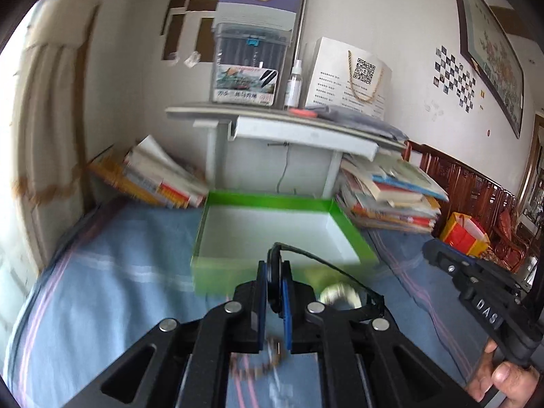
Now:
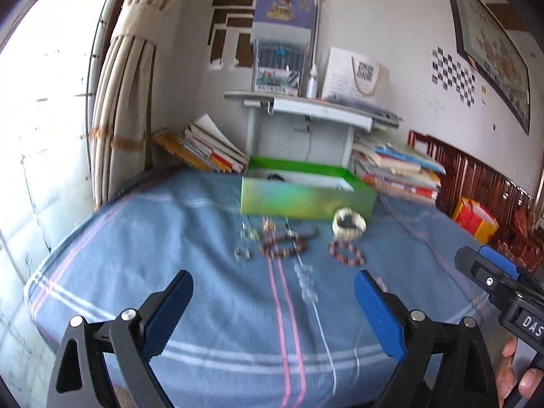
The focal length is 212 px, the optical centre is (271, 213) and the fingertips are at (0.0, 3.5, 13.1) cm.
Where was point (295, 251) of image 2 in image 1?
[270, 365]
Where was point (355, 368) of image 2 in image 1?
out of view
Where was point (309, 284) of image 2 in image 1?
out of view
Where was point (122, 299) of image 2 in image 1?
out of view
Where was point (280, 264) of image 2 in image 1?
[252, 386]
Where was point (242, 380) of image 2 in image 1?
out of view
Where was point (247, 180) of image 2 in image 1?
[200, 262]
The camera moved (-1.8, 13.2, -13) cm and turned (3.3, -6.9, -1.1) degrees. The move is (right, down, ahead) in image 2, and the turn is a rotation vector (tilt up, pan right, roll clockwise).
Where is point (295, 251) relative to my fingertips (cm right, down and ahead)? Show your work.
In image 1: (270, 365)
Lens distortion: too large to triangulate
Depth by eye ~ 32.3 cm
Right of the camera ~ 3.7 cm
Down from the camera ~ 6.0 cm
Offset = (right, down, depth) - fingertips = (3.7, 6.0, 32.3) - (0.0, 3.5, 13.1) = (3.7, 2.5, 19.2) cm
If I closed now, would that point be between the fingertips? no
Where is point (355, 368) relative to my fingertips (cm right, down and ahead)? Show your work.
In image 1: out of view, so can't triangulate
Depth by eye ~ 15.4 cm
Right of the camera ~ 8.2 cm
Down from the camera ~ 15.4 cm
Offset = (right, down, depth) - fingertips = (8.2, 15.4, 15.4) - (0.0, 3.5, 13.1) = (8.2, 11.9, 2.3) cm
If I closed now, would that point be between the fingertips? no
